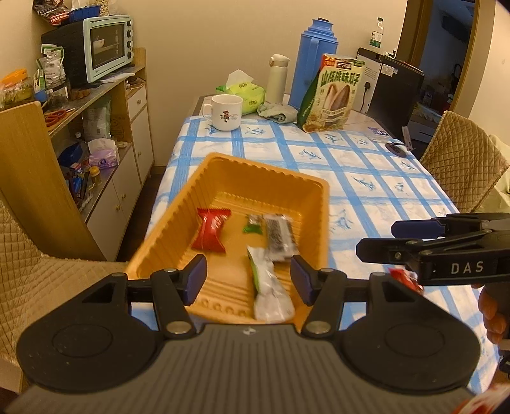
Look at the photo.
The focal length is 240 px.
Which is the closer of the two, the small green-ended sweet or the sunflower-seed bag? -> Should be the small green-ended sweet.
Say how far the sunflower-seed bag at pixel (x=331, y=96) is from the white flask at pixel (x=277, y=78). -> approx 10 inches
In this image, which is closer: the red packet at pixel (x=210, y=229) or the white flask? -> The red packet is in front.
